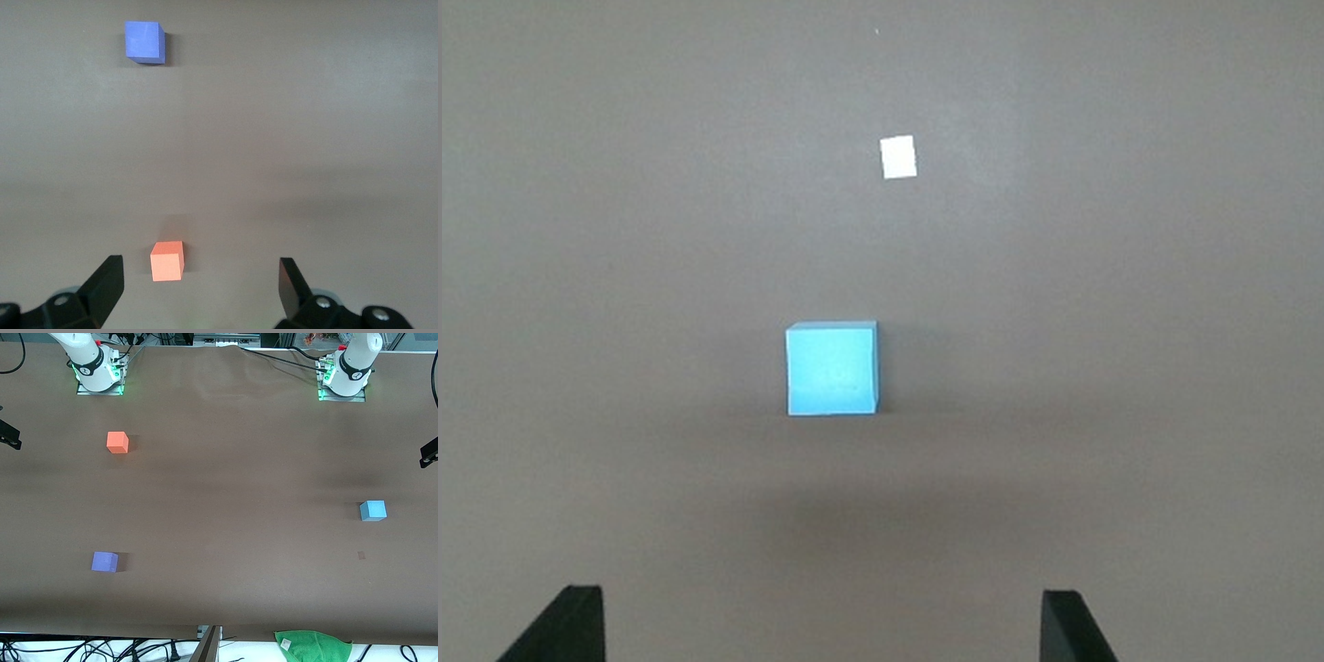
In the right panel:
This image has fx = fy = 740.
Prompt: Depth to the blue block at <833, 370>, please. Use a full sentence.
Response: The depth of the blue block at <833, 370> is 20.1 inches.

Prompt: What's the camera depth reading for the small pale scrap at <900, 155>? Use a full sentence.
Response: From the viewpoint of this photo, the small pale scrap at <900, 155> is 21.8 inches away.

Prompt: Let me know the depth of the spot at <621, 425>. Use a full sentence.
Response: The spot at <621, 425> lies at roughly 22.7 inches from the camera.

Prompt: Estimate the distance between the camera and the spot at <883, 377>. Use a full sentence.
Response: Measured from the camera, the spot at <883, 377> is 22.5 inches away.

